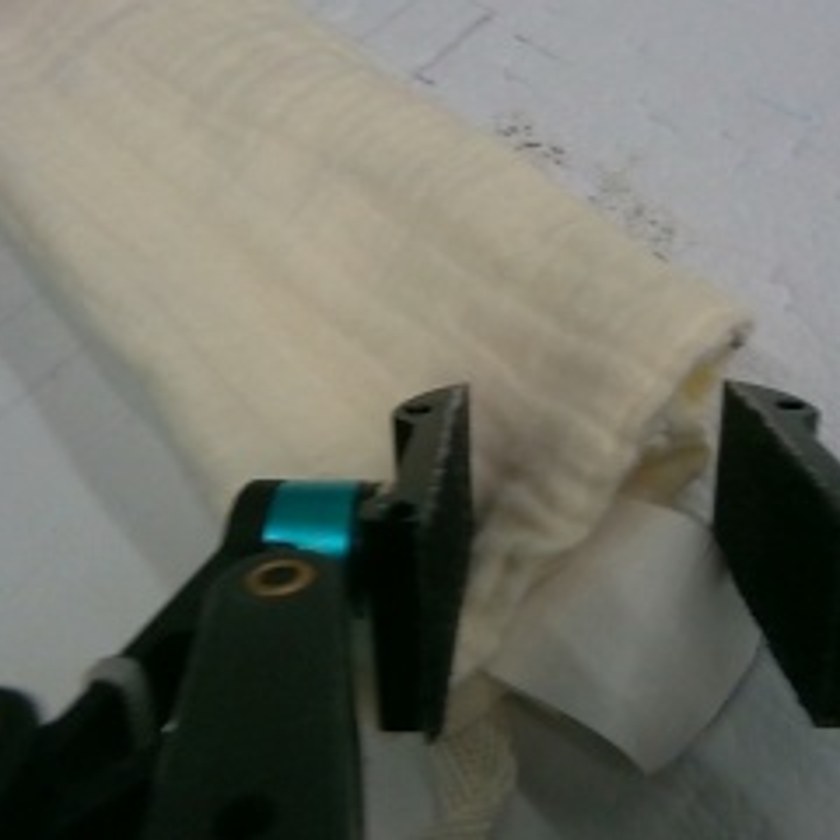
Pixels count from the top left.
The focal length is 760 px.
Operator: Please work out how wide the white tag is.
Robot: 2.4cm
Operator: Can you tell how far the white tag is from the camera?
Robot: 9.0cm
